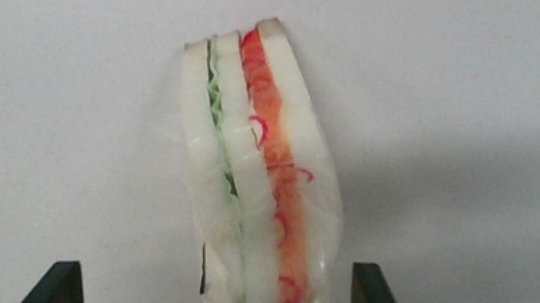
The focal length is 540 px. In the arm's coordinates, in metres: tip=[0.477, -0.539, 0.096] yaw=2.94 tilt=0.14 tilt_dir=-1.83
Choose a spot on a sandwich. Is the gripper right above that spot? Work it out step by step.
Sandwich: at (260, 210)
Going straight down, the gripper lands at: (225, 252)
Gap right in the image ≈ 0.012 m
Gap up in the image ≈ 0.015 m
Image right, in the arm's axes = (cos(yaw), sin(yaw)) = (cos(2.94), sin(2.94)) = (-0.980, 0.200)
Image up, in the arm's axes = (-sin(yaw), cos(yaw)) = (-0.200, -0.980)
Move = gap right × image right + gap up × image up = 0.012 × (-0.980, 0.200) + 0.015 × (-0.200, -0.980) = (-0.015, -0.012) m
Goal = tip + move = (0.477, -0.539) + (-0.015, -0.012) = (0.462, -0.551) m
Distance to move = √((-0.015)² + (-0.012)²) = 0.019 m
Lined up (within 0.02 m)? 0.019 < 0.02, so yes
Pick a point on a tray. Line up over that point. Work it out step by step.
Tray: at (20, 42)
Going straight down, the gripper lands at: (225, 252)
Gap right in the image ≈ -0.099 m
Gap up in the image ≈ 0.080 m
Image right, in the arm's axes = (cos(yaw), sin(yaw)) = (cos(2.94), sin(2.94)) = (-0.980, 0.200)
Image up, in the arm's axes = (-sin(yaw), cos(yaw)) = (-0.200, -0.980)
Move = gap right × image right + gap up × image up = -0.099 × (-0.980, 0.200) + 0.080 × (-0.200, -0.980) = (0.081, -0.098) m
Goal = tip + move = (0.477, -0.539) + (0.081, -0.098) = (0.558, -0.637) m
Distance to move = √(0.081² + (-0.098)²) = 0.127 m
Lined up already (within 0.02 m)? 0.127 ≥ 0.02, so no
